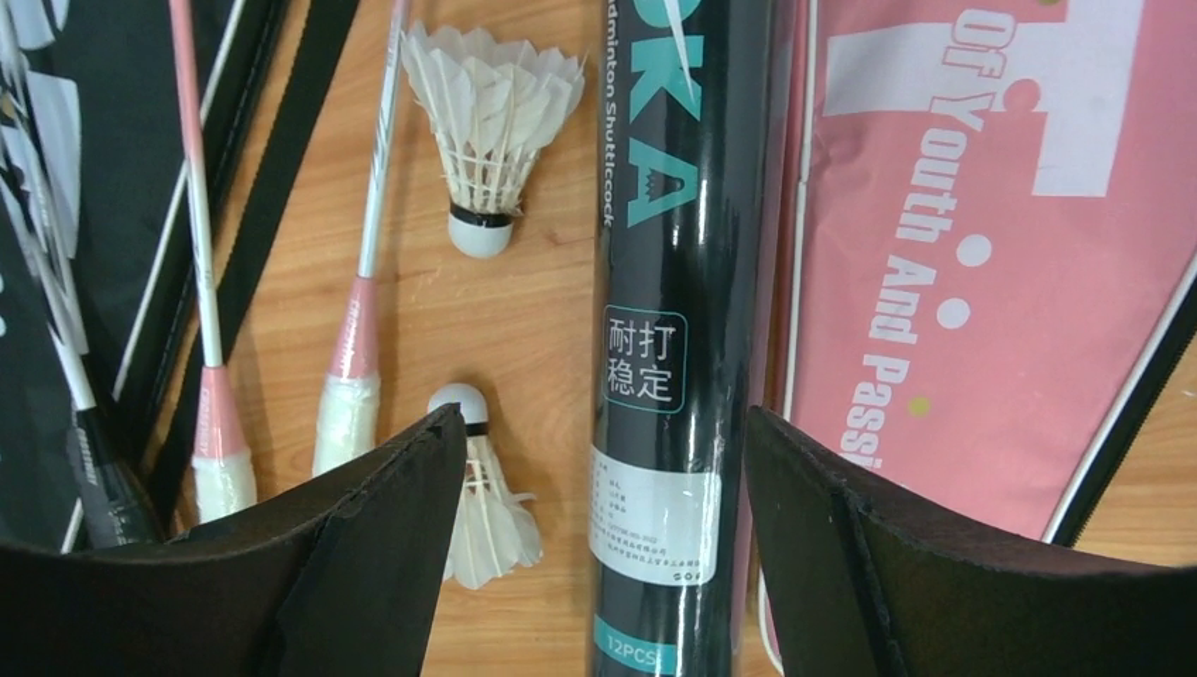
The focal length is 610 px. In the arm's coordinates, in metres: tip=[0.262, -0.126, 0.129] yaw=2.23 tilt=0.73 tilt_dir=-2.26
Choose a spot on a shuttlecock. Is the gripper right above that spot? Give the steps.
Shuttlecock: pixel (496, 90)
Spot straight below the gripper: (636, 365)
Error right in the picture ≈ -0.050 m
Error up in the picture ≈ 0.089 m
Picture right, in the arm's axes = (cos(yaw), sin(yaw)) = (cos(2.23), sin(2.23)) = (-0.612, 0.790)
Picture up, in the arm's axes = (-sin(yaw), cos(yaw)) = (-0.790, -0.612)
Move = error right · picture right + error up · picture up = -0.050 · (-0.612, 0.790) + 0.089 · (-0.790, -0.612) = (-0.040, -0.094) m
Goal = tip + move = (0.262, -0.126) + (-0.040, -0.094) = (0.222, -0.220) m
Length of the move = √((-0.040)² + (-0.094)²) = 0.102 m
Lined up (within 0.02 m)? 0.102 ≥ 0.02, so no
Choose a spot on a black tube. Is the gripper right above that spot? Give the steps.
Black tube: pixel (688, 130)
Spot straight below the gripper: (636, 365)
Error right in the picture ≈ 0.015 m
Error up in the picture ≈ 0.075 m
Picture right, in the arm's axes = (cos(yaw), sin(yaw)) = (cos(2.23), sin(2.23)) = (-0.612, 0.790)
Picture up, in the arm's axes = (-sin(yaw), cos(yaw)) = (-0.790, -0.612)
Move = error right · picture right + error up · picture up = 0.015 · (-0.612, 0.790) + 0.075 · (-0.790, -0.612) = (-0.068, -0.034) m
Goal = tip + move = (0.262, -0.126) + (-0.068, -0.034) = (0.194, -0.160) m
Length of the move = √((-0.068)² + (-0.034)²) = 0.076 m
Lined up (within 0.02 m)? 0.076 ≥ 0.02, so no
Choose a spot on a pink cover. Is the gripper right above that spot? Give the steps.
Pink cover: pixel (1000, 226)
Spot straight below the gripper: (636, 365)
Error right in the picture ≈ 0.124 m
Error up in the picture ≈ 0.049 m
Picture right, in the arm's axes = (cos(yaw), sin(yaw)) = (cos(2.23), sin(2.23)) = (-0.612, 0.790)
Picture up, in the arm's axes = (-sin(yaw), cos(yaw)) = (-0.790, -0.612)
Move = error right · picture right + error up · picture up = 0.124 · (-0.612, 0.790) + 0.049 · (-0.790, -0.612) = (-0.115, 0.068) m
Goal = tip + move = (0.262, -0.126) + (-0.115, 0.068) = (0.147, -0.058) m
Length of the move = √((-0.115)² + 0.068²) = 0.134 m
Lined up (within 0.02 m)? 0.134 ≥ 0.02, so no
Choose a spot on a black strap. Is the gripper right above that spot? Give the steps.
Black strap: pixel (326, 41)
Spot straight below the gripper: (636, 365)
Error right in the picture ≈ -0.147 m
Error up in the picture ≈ 0.124 m
Picture right, in the arm's axes = (cos(yaw), sin(yaw)) = (cos(2.23), sin(2.23)) = (-0.612, 0.790)
Picture up, in the arm's axes = (-sin(yaw), cos(yaw)) = (-0.790, -0.612)
Move = error right · picture right + error up · picture up = -0.147 · (-0.612, 0.790) + 0.124 · (-0.790, -0.612) = (-0.008, -0.192) m
Goal = tip + move = (0.262, -0.126) + (-0.008, -0.192) = (0.254, -0.318) m
Length of the move = √((-0.008)² + (-0.192)²) = 0.192 m
Lined up (within 0.02 m)? 0.192 ≥ 0.02, so no
